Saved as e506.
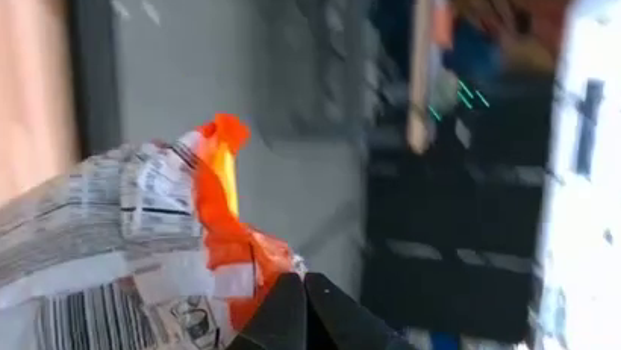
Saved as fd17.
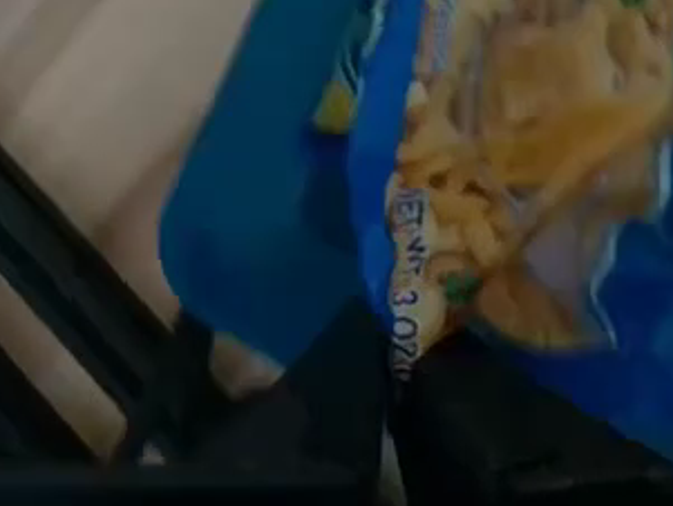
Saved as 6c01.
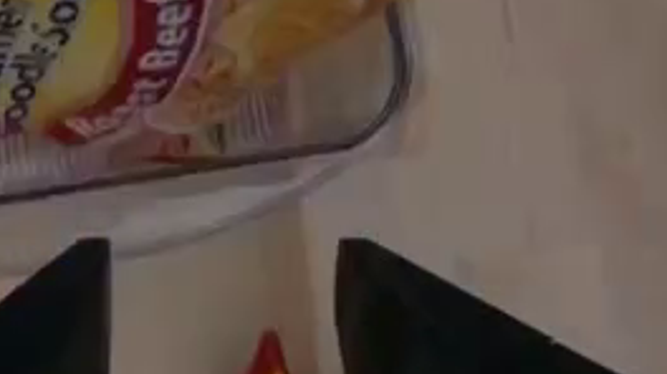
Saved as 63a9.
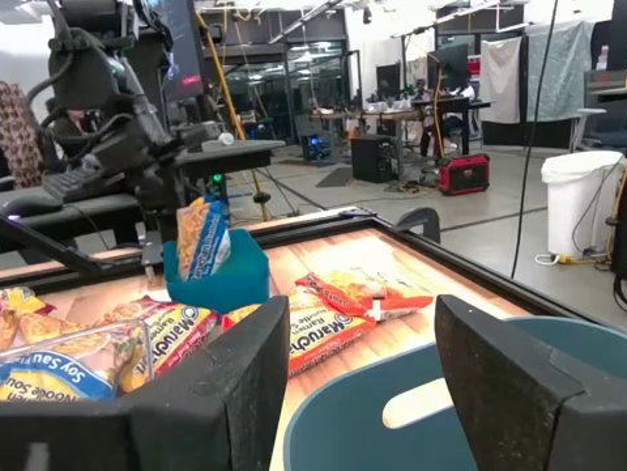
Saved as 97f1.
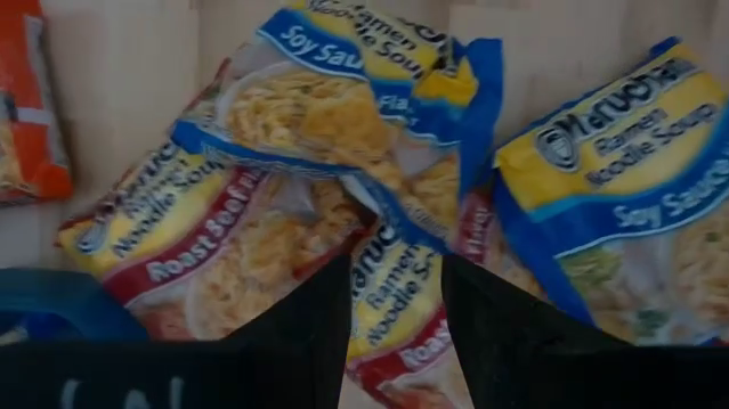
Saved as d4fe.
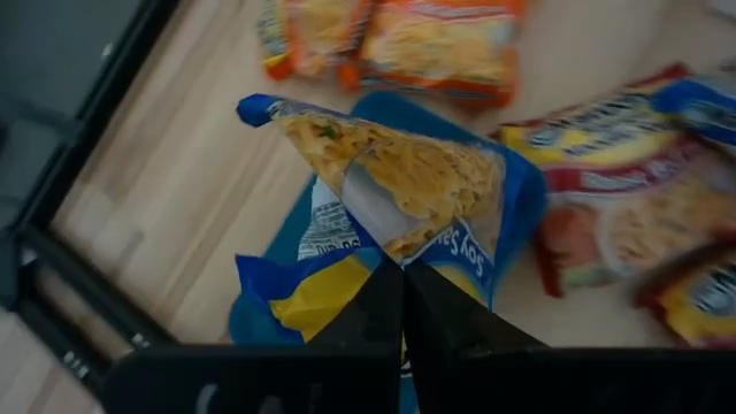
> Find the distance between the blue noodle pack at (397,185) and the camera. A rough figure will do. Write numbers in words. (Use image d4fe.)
Ten centimetres.
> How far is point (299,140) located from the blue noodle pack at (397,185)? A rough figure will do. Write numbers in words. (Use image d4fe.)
Three centimetres.
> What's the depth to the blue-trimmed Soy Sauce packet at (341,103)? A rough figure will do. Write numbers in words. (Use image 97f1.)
Fourteen centimetres.
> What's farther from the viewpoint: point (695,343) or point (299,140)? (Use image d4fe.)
Point (695,343).
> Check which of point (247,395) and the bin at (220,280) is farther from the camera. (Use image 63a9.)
The bin at (220,280).
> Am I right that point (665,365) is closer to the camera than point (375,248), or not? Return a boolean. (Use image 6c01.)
False
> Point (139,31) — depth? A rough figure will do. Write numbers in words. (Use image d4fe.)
Thirty-five centimetres.
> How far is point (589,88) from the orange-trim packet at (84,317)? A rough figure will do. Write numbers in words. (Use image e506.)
Two hundred fifty centimetres.
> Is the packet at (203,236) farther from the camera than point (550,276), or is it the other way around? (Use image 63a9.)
Point (550,276).
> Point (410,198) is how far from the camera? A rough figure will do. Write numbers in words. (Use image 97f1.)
Fourteen centimetres.
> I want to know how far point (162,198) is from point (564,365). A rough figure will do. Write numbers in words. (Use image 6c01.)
Twenty-one centimetres.
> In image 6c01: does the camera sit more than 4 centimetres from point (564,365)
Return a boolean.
True
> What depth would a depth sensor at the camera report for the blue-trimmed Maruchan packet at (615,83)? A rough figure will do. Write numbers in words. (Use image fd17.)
Ten centimetres.
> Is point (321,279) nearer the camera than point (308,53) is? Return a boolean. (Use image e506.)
True
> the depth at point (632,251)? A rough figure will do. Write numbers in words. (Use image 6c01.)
Twenty-nine centimetres.
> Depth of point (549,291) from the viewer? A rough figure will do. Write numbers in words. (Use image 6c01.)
Twenty-nine centimetres.
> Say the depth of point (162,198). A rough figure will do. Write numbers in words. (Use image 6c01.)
Twenty-seven centimetres.
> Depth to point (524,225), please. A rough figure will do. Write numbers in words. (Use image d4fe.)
Twenty-one centimetres.
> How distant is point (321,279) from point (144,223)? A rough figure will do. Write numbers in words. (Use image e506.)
Four centimetres.
